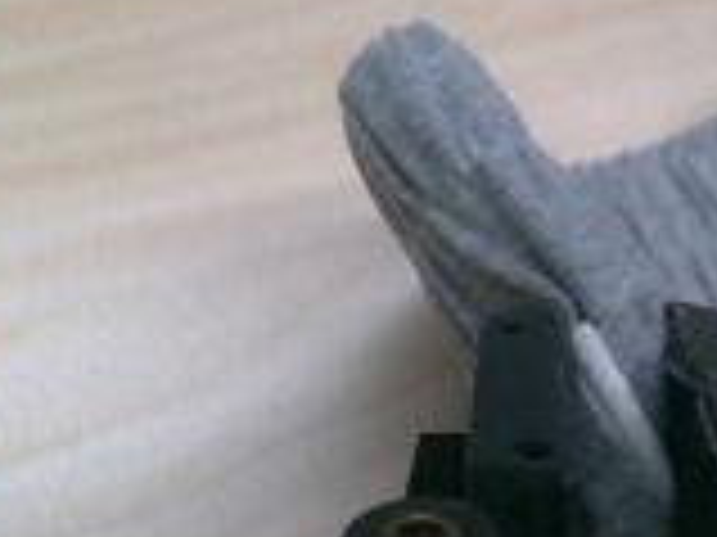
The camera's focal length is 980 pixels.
1. Say the depth of the spot at pixel (119, 87). (in meters) Round it. Format: JSON
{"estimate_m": 0.19}
2. What's the camera-distance offset of the spot at pixel (602, 128) beyond the spot at pixel (484, 521) (meters)? Round it. Format: JSON
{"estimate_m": 0.12}
3. How much larger is the depth of the spot at pixel (105, 146) than that of the spot at pixel (20, 471) (meters)? Round it. Format: JSON
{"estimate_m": 0.03}
4. From where this photo was taken, how far away is the spot at pixel (290, 313) (meters)? Round it. Format: JSON
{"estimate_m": 0.17}
